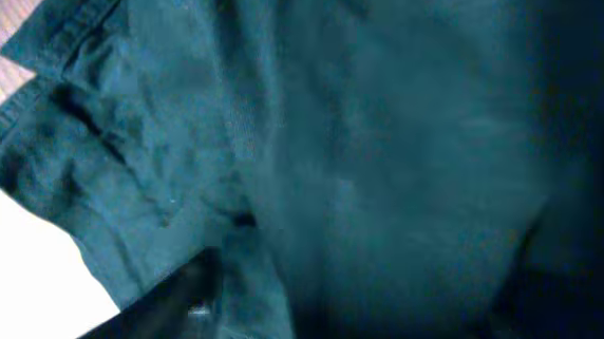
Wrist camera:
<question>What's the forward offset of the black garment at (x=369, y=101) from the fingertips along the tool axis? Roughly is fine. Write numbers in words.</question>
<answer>Sixty-two millimetres.</answer>
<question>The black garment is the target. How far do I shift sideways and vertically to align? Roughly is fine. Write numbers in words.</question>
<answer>Nineteen millimetres right, thirty millimetres up.</answer>
